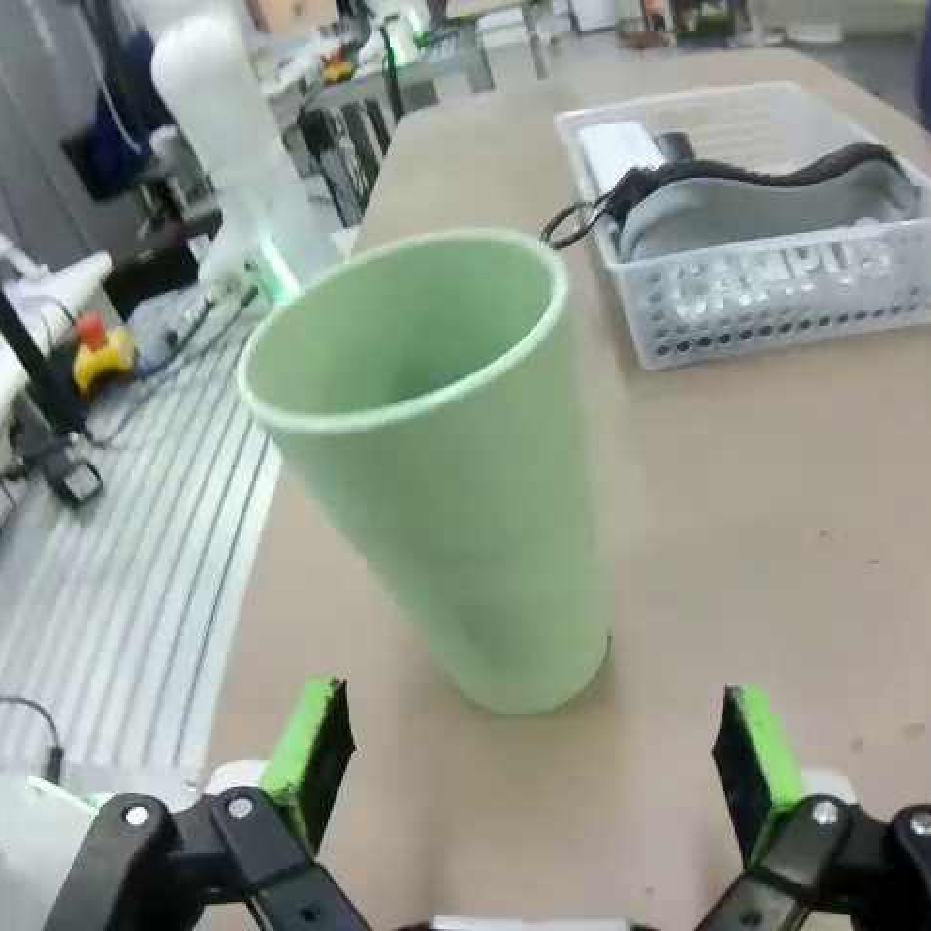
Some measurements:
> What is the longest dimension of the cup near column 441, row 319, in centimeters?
I'd guess 13.9 centimeters.
